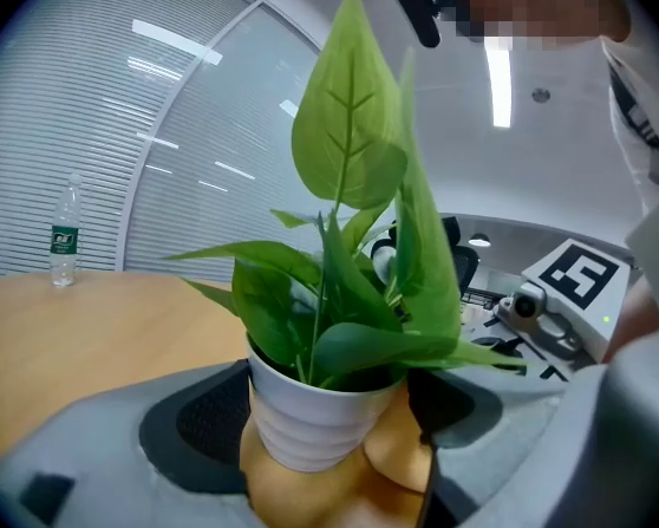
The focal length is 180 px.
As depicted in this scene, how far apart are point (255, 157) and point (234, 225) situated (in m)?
0.354

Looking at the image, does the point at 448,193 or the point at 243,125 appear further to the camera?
the point at 448,193

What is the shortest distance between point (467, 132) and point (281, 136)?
3.015 m

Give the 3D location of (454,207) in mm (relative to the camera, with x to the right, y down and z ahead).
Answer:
(2012, -948, 2493)

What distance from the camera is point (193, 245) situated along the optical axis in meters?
0.656

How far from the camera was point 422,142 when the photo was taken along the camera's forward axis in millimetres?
2670

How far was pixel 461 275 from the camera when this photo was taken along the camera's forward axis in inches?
24.44

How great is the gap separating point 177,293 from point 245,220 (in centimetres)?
53.8

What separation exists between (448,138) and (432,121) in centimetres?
48.9

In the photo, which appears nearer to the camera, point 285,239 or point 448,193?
point 285,239

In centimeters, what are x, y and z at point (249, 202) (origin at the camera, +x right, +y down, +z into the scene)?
(-38.9, -30.3, 81.6)

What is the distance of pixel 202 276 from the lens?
0.700m

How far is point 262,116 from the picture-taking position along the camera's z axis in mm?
756

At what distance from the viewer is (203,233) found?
68.2 cm

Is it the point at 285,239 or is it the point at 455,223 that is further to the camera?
the point at 285,239

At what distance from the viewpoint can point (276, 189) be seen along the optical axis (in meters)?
0.910

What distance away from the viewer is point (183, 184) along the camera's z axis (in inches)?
22.99

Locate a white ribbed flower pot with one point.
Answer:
[315, 414]
